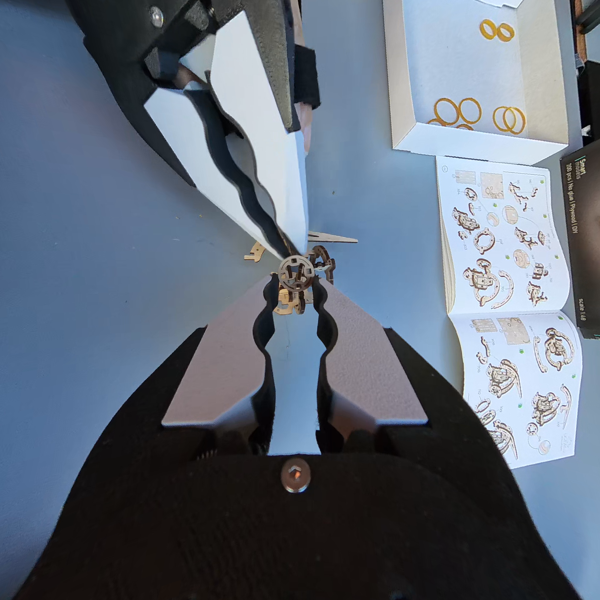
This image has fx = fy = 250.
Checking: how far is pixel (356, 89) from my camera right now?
23.0cm

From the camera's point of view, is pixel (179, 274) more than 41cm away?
No

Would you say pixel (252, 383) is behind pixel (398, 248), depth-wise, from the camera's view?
No

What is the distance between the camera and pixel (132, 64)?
11.2cm

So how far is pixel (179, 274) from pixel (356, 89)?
22.8cm

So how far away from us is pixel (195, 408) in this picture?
6.7cm

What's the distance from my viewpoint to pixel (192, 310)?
18.7cm

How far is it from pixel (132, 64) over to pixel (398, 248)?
21.0cm

